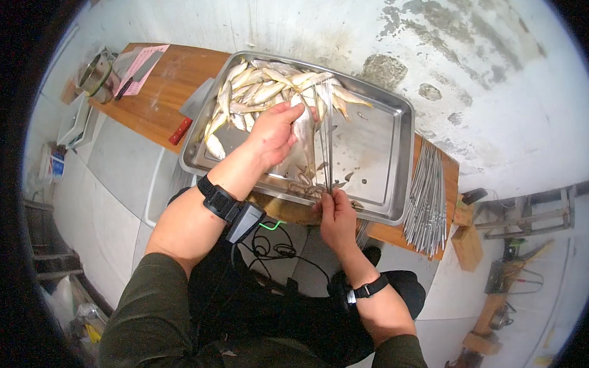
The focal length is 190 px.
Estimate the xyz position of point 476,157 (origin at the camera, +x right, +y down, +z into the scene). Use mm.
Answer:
(734, -113, 513)

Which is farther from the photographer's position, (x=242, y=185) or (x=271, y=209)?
(x=271, y=209)

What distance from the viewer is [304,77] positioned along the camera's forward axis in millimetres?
491

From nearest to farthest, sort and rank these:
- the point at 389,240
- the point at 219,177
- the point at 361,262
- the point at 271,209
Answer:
the point at 219,177, the point at 361,262, the point at 271,209, the point at 389,240

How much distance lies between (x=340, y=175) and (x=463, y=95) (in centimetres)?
44.5

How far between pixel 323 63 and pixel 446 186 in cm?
64.2

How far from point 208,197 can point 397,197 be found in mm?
450

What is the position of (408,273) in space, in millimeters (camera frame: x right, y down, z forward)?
(290, 237, 397)

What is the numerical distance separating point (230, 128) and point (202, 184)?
0.926ft

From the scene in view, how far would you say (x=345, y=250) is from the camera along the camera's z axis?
0.322m

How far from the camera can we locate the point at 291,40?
1.554 ft

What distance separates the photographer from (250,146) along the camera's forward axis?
0.903ft

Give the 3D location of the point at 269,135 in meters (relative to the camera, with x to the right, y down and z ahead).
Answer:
(-0.038, -0.072, 0.278)

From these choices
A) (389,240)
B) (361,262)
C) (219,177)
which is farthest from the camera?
(389,240)

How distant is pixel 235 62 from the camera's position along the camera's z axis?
1.591 feet

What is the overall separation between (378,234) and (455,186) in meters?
0.429

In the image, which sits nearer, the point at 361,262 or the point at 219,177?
the point at 219,177

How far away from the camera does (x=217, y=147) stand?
1.489 feet

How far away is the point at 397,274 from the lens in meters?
0.388

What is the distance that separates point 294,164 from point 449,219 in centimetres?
63.1

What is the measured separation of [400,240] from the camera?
526mm

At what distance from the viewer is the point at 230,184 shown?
0.269m
